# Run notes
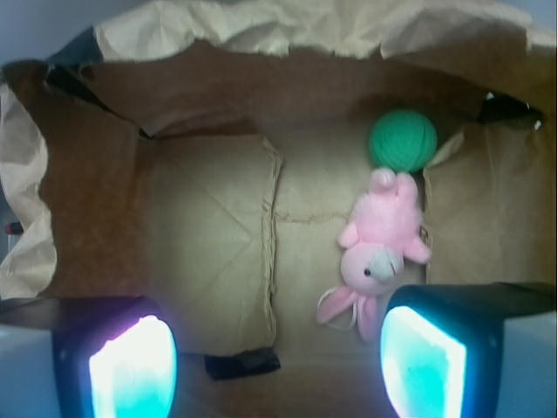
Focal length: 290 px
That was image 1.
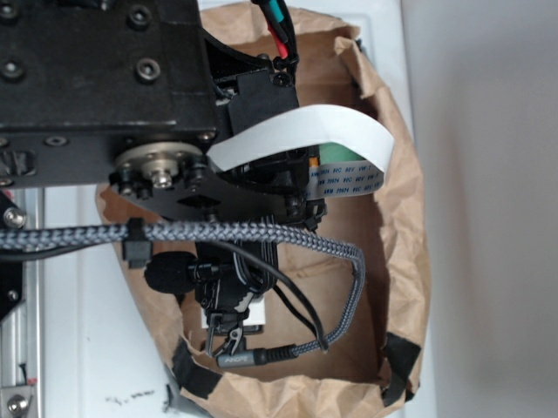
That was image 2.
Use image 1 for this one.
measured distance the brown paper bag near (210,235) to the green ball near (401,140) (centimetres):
13.6
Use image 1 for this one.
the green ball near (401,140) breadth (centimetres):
3.9
